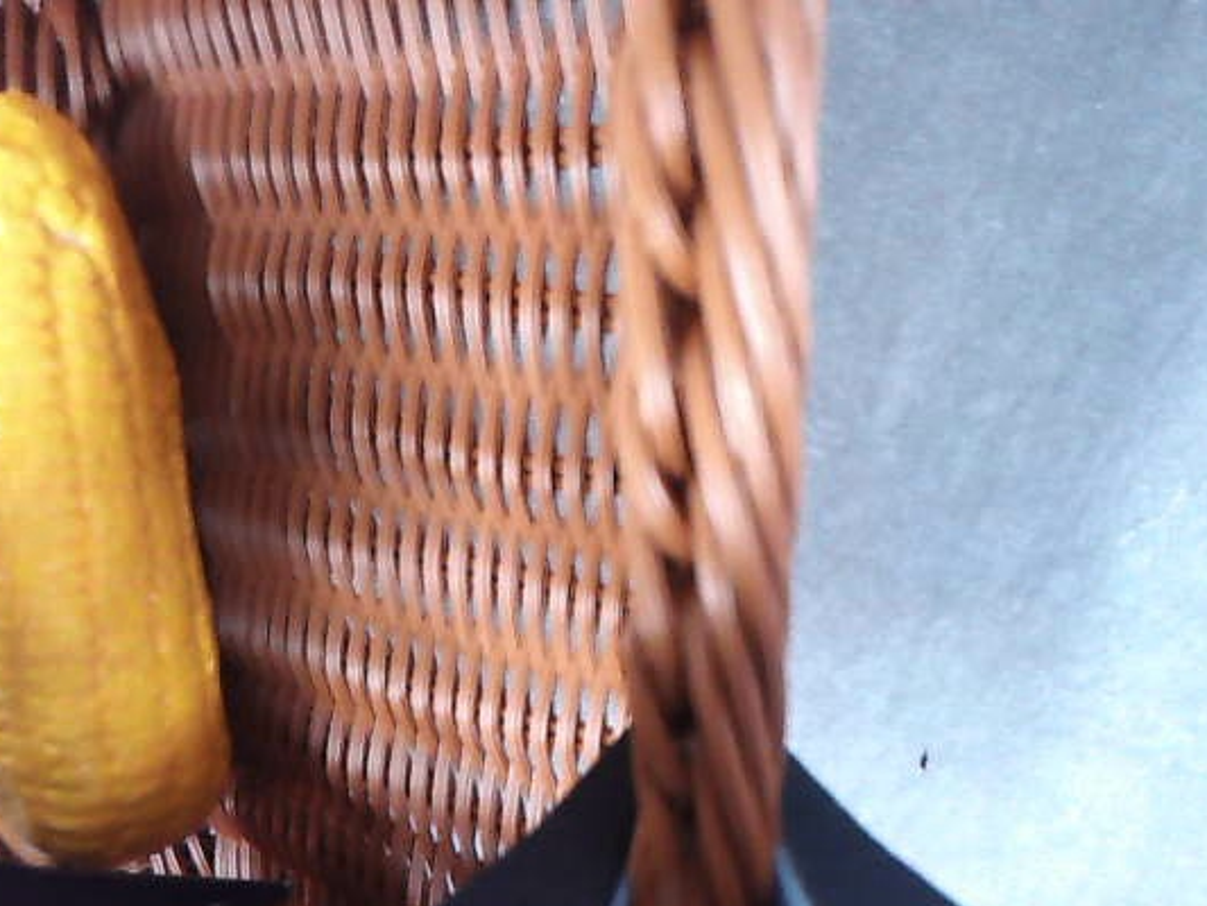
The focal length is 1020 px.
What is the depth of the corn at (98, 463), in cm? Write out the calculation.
Physical size ≈ 13.1 cm
Edge pixels: (98, 155), (98, 866)
Apparent size = 866 − 155 = 711 px
Depth = focal length × physical size ÷ apparent size = 1020 × 13.1 ÷ 711 = 18.8 cm
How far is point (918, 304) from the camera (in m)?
0.29
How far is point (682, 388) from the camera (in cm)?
9.3
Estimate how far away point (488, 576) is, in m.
0.18
